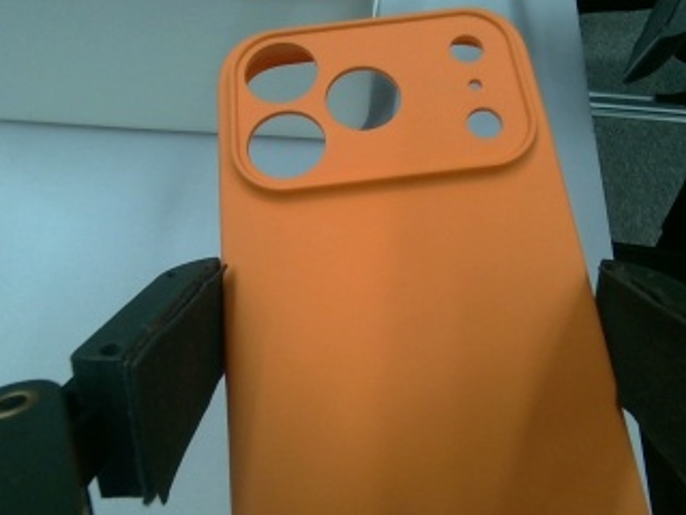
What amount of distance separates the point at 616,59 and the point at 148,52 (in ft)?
4.139

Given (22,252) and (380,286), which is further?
(22,252)

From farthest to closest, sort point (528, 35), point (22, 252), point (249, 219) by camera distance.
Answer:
1. point (528, 35)
2. point (22, 252)
3. point (249, 219)

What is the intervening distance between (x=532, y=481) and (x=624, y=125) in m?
1.208

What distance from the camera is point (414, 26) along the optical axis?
9.8cm

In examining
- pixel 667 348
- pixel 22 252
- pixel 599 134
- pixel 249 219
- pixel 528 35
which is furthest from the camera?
pixel 599 134

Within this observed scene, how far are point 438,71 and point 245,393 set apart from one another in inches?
2.87

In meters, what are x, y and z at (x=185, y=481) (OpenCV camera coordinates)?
(-0.061, 0.088, 0.182)

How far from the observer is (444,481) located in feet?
0.236

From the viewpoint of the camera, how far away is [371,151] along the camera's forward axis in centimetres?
8.9

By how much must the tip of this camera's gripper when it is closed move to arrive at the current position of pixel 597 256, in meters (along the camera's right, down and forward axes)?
(0.109, -0.007, 0.108)

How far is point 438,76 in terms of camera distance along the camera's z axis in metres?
0.094

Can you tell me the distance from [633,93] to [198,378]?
50.71 inches

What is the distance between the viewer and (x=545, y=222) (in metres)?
0.085

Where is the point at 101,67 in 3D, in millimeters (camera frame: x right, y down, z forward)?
(-123, -97, 239)

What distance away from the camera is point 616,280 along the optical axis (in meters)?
0.080

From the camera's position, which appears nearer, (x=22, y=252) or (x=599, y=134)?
(x=22, y=252)

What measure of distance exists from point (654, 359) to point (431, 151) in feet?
0.169

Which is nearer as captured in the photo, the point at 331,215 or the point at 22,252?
the point at 331,215

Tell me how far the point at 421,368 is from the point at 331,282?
0.071 ft

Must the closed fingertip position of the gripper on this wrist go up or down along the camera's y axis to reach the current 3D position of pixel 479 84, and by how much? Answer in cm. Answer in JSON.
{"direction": "up", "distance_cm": 4.2}

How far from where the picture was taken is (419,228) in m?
0.085

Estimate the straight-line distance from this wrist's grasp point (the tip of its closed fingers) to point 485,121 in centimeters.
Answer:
19.7

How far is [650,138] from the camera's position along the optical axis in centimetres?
102.2

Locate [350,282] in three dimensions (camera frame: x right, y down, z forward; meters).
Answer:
(0.001, 0.004, 0.083)

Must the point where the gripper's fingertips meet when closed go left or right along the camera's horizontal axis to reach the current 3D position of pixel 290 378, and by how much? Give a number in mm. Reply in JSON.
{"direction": "left", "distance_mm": 23}

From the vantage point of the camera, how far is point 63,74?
247 millimetres
